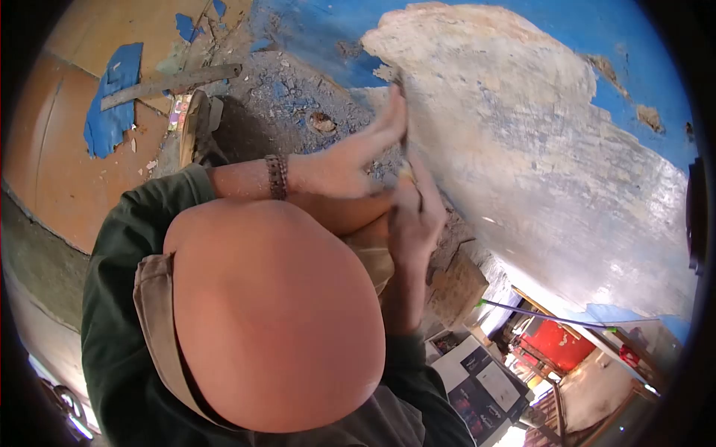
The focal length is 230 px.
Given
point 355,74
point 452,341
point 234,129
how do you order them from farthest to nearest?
point 452,341 → point 234,129 → point 355,74

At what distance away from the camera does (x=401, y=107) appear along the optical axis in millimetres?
241

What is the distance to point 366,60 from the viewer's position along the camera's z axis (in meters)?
0.251

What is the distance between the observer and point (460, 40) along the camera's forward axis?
0.133 metres

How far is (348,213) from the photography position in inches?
15.96

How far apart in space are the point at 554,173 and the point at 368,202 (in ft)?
0.994

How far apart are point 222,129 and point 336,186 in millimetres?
283

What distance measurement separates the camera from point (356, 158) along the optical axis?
0.239m

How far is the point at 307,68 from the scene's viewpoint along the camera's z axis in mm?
362

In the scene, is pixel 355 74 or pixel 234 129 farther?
pixel 234 129

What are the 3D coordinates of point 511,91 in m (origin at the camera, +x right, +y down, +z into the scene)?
(0.144, -0.113, 0.149)

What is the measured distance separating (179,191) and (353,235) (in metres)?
0.326

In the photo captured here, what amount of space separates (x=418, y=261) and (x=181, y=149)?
0.361 metres

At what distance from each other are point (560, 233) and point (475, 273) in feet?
1.947

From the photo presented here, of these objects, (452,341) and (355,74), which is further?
(452,341)

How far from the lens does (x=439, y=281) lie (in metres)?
0.969

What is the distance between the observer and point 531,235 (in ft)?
1.394

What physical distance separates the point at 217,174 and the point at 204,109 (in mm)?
185

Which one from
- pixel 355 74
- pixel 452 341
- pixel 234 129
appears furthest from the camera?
pixel 452 341

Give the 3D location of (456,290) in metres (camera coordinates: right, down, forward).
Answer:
(0.447, 0.322, 0.884)

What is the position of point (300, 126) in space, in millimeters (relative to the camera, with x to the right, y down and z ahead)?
(-101, -174, 415)

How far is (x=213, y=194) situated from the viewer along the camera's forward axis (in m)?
0.184
